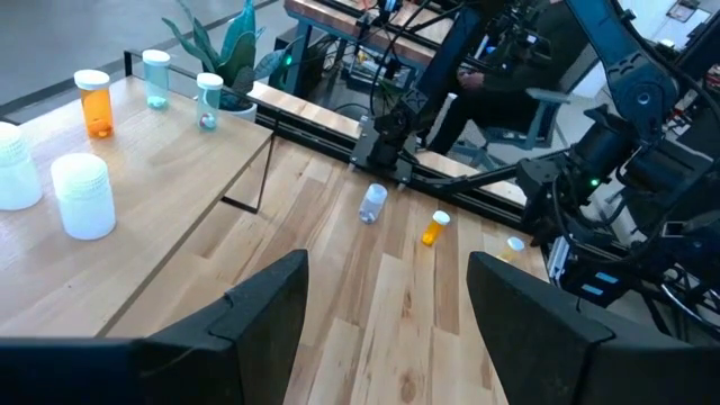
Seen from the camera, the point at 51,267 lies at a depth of 10.2 inches.
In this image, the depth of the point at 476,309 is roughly 3.9 inches.
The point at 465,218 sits 28.6 inches from the camera.
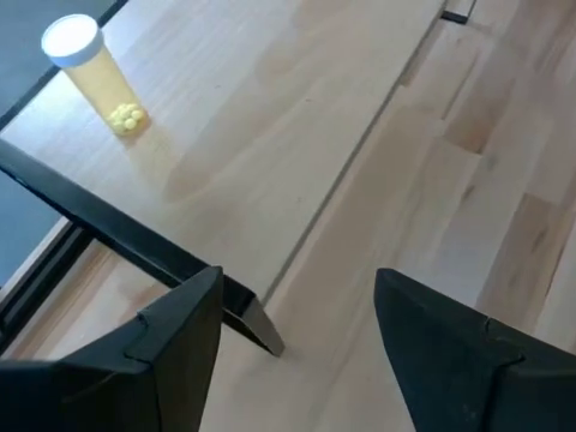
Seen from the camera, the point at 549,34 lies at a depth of 16.6 inches.
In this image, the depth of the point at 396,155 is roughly 14.8 inches.
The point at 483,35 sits 16.8 inches from the camera.
